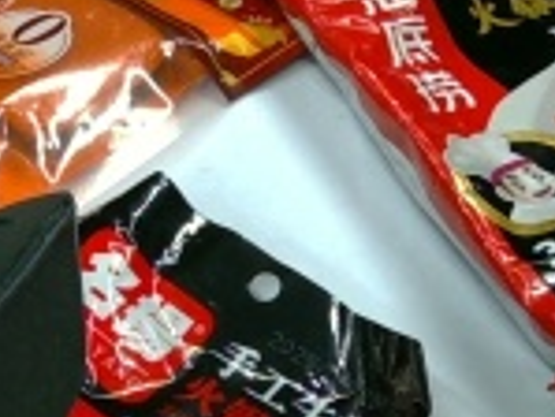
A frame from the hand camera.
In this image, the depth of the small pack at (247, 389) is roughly 8 inches.
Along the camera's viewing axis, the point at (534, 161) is 8 inches out.
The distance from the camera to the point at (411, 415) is 7 inches.
